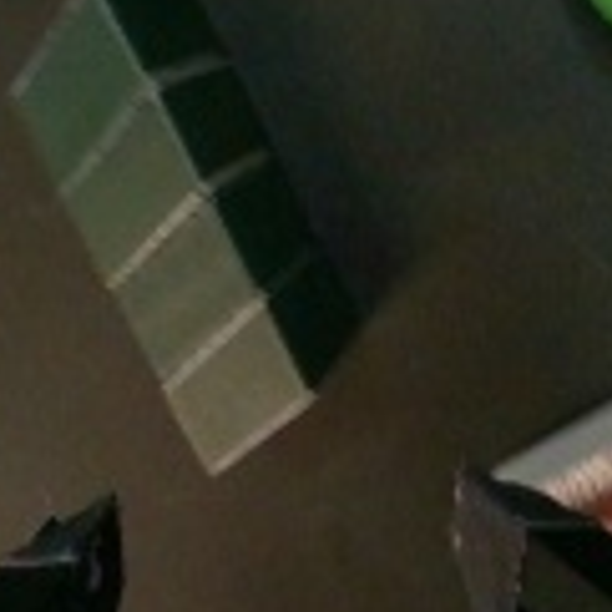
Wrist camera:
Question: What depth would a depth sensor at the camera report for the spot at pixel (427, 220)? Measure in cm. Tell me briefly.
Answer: Roughly 19.6 centimetres from the viewpoint.

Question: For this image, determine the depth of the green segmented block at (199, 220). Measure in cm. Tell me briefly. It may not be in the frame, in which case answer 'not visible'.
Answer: Roughly 17.7 centimetres.

